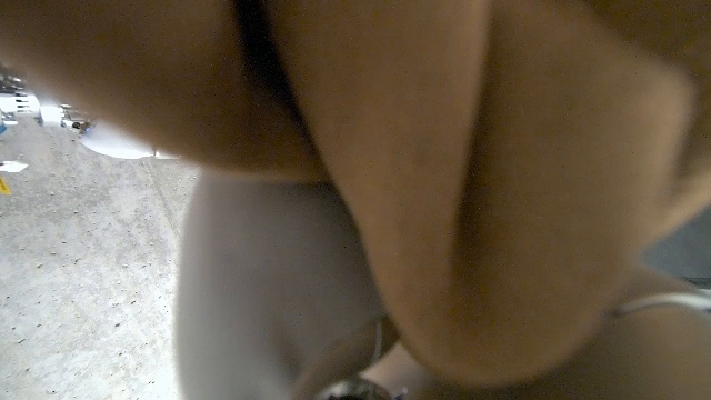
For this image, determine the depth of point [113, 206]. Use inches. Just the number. 25.6
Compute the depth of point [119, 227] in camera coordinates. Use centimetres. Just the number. 65.5
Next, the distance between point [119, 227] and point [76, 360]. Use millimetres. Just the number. 289
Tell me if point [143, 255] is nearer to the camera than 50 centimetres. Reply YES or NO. NO
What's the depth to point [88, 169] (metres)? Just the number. 0.613
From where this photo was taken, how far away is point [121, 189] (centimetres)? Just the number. 66.8
